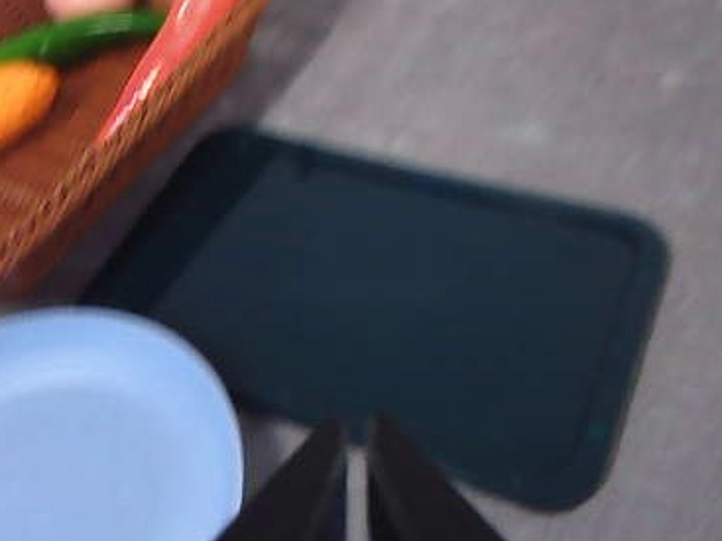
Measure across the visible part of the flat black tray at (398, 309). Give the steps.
True size ~ 27.0 cm
Opposite edges: (149, 206), (635, 382)
Size in pixels = sqrt((635 - 149)**2 + (382 - 206)**2) = 517 px
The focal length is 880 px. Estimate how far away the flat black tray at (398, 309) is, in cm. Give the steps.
Distance = focal length * true size / size in pixels = 880 * 27.0 / 517 = 46.0 cm
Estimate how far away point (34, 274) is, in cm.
45.2
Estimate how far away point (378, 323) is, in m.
0.424
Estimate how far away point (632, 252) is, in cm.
43.0
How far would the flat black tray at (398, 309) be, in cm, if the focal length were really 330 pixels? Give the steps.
Distance = focal length * true size / size in pixels = 330 * 27.0 / 517 = 17.2 cm
